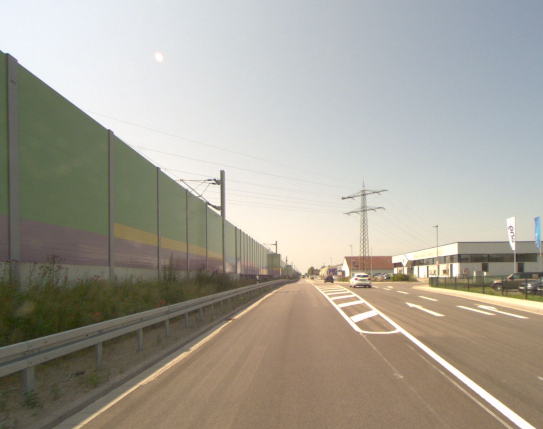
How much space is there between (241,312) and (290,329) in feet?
16.3

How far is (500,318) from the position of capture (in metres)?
11.3

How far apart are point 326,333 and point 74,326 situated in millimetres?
6009

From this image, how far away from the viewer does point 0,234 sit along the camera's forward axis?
7658 mm

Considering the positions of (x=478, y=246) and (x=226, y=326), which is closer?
(x=226, y=326)

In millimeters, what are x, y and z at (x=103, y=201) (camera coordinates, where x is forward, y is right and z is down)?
(11506, -5342, -317)

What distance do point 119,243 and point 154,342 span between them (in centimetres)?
522

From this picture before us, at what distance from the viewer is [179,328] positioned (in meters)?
9.91

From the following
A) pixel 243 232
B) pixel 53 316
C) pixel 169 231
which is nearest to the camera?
pixel 53 316

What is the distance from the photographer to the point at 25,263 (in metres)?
8.19

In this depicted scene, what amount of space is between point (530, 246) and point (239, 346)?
218ft

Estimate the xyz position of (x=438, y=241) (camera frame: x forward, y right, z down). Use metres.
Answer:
(40.37, 21.30, 3.38)

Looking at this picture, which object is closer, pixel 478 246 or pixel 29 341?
pixel 29 341

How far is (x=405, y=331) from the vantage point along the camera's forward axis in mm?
8786

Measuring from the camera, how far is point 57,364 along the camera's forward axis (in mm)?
4258

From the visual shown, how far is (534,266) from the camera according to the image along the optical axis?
178 feet

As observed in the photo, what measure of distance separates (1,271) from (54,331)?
2109 millimetres

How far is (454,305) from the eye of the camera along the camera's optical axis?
16193 millimetres

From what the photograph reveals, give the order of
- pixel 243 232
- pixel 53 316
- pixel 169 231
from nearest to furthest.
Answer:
pixel 53 316 < pixel 169 231 < pixel 243 232

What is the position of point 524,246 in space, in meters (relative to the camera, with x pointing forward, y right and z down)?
(54.59, 44.89, 5.49)

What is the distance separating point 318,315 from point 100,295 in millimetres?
7806

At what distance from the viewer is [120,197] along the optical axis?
41.2 feet
